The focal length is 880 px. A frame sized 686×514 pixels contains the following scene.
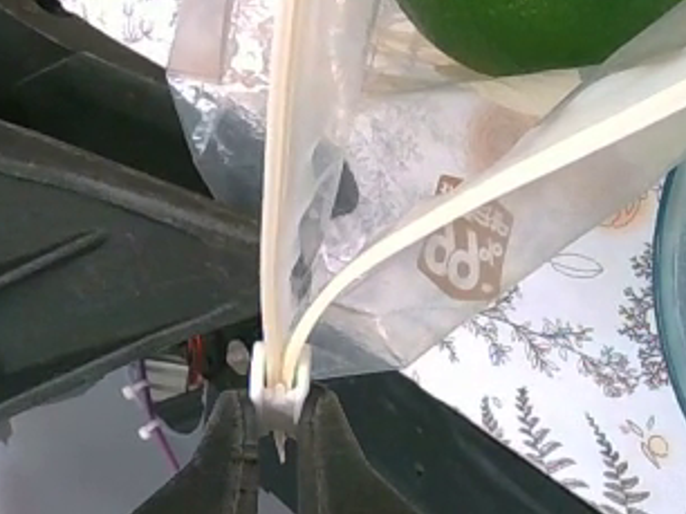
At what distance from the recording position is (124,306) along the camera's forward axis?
0.15 metres

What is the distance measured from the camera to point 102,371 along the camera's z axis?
0.16m

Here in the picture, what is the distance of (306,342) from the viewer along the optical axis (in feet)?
0.47

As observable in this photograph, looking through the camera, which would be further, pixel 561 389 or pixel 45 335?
pixel 561 389

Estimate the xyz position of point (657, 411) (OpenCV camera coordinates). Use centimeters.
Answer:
(10.7, 5.3, 30.4)

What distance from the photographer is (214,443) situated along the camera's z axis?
4.49 inches

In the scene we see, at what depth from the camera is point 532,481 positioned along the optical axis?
35.0 cm

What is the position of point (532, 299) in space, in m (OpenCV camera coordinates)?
(0.070, 0.016, 0.333)

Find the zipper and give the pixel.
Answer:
(285, 88)

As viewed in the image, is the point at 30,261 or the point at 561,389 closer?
the point at 30,261

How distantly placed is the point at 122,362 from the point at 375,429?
0.27 m

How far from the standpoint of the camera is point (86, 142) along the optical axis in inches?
7.30

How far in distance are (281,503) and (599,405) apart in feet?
0.72

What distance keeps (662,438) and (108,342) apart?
8.47 inches

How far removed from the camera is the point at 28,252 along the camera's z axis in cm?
15.3

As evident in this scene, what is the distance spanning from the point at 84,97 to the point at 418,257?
0.08 metres

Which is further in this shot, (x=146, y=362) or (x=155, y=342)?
(x=146, y=362)

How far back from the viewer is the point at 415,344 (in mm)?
159
